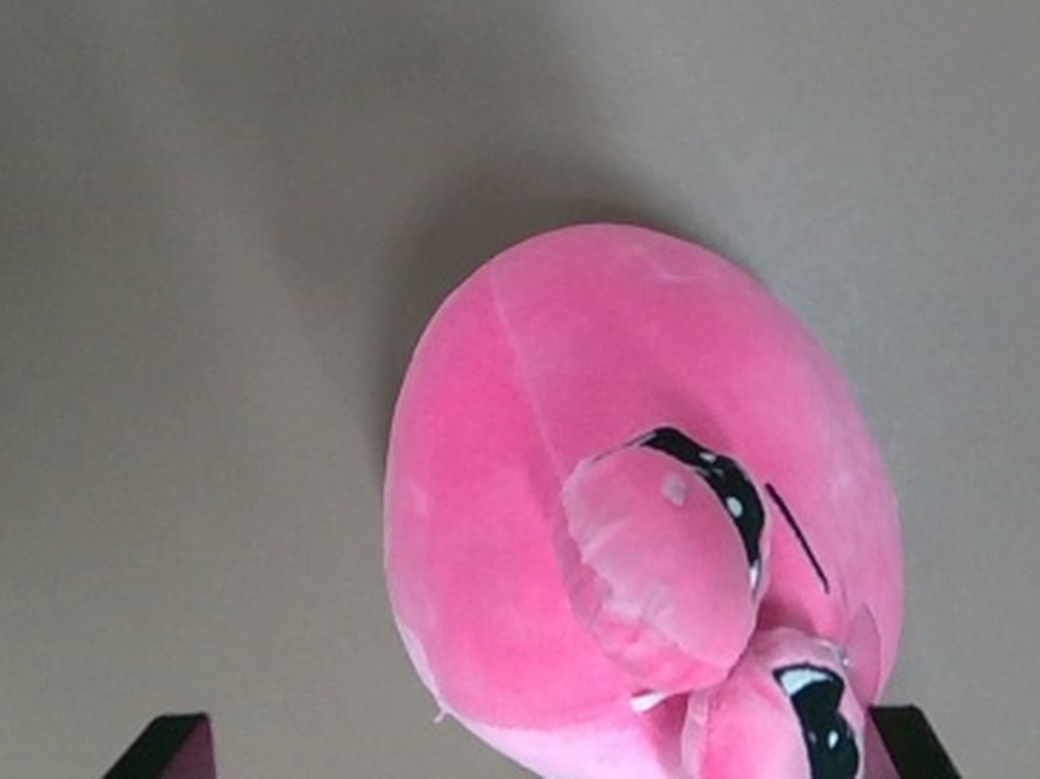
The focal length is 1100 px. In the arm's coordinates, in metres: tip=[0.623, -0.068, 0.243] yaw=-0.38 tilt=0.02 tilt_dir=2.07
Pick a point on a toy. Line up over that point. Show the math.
Toy: at (637, 527)
Where the gripper would land: (561, 610)
Offset right in the picture ≈ 0.015 m
Offset up in the picture ≈ 0.017 m
Picture right, in the arm's axes = (cos(yaw), sin(yaw)) = (cos(-0.38), sin(-0.38)) = (0.929, -0.371)
Picture up, in the arm's axes = (-sin(yaw), cos(yaw)) = (0.371, 0.929)
Move = offset right * picture right + offset up * picture up = 0.015 * (0.929, -0.371) + 0.017 * (0.371, 0.929) = (0.020, 0.010) m
Goal = tip + move = (0.623, -0.068) + (0.020, 0.010) = (0.643, -0.058) m
Length of the move = sqrt(0.020^2 + 0.010^2) = 0.022 m
Lined up before moving (within 0.02 m)? 0.022 >= 0.02, so no
